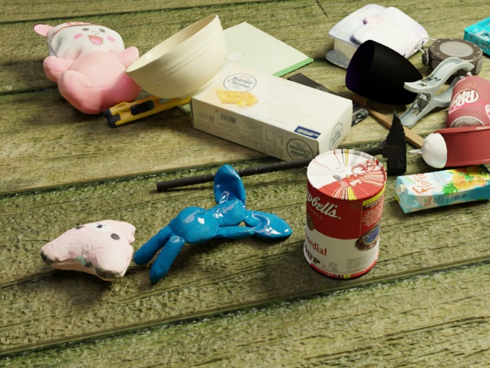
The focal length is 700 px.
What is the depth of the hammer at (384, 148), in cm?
90.5
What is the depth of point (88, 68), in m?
1.04
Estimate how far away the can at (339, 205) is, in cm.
78.6
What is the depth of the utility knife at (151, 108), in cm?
103.9
